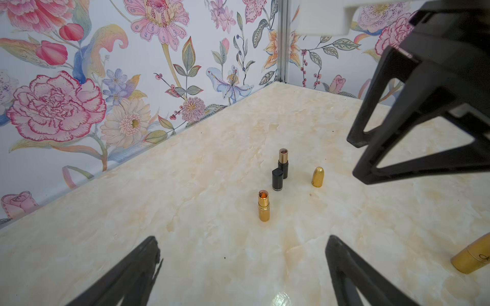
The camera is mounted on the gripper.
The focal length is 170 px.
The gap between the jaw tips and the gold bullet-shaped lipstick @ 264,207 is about 187 millimeters.
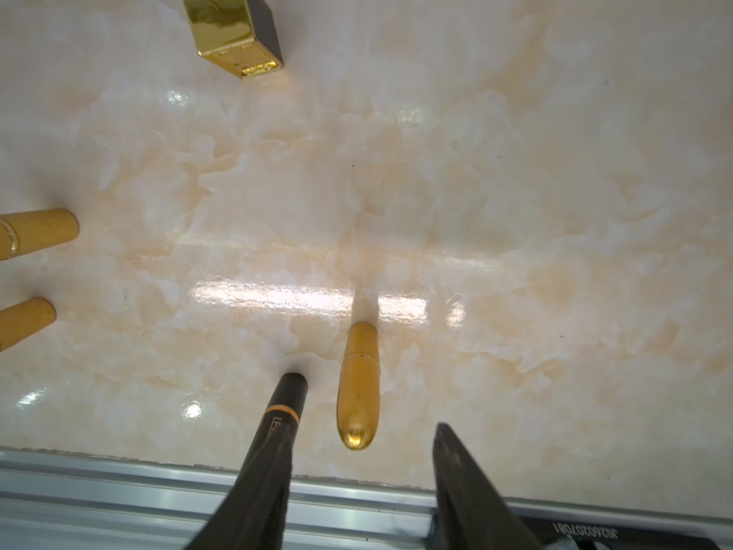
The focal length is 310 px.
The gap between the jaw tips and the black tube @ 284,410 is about 86 millimeters.
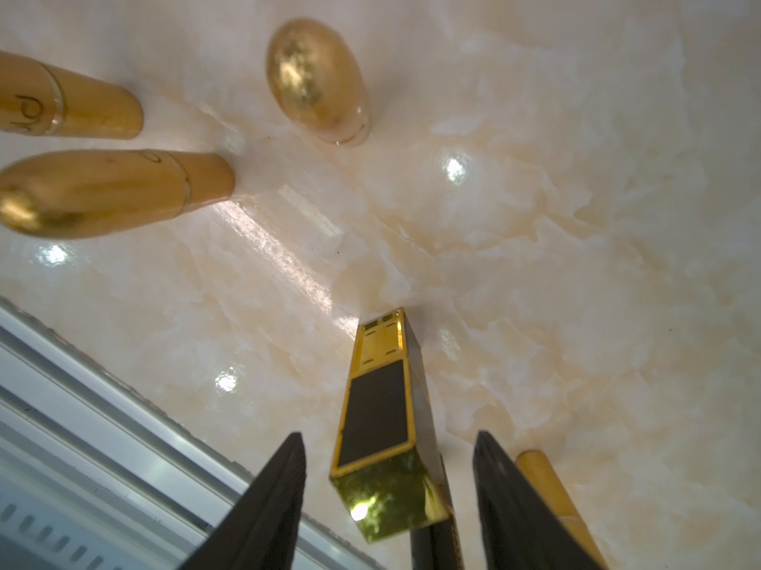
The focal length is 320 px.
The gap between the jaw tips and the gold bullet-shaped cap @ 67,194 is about 98 millimeters.
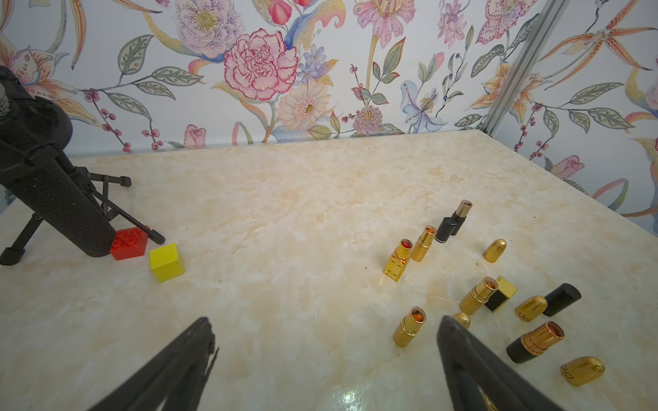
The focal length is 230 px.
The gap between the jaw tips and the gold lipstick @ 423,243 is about 282 millimeters.
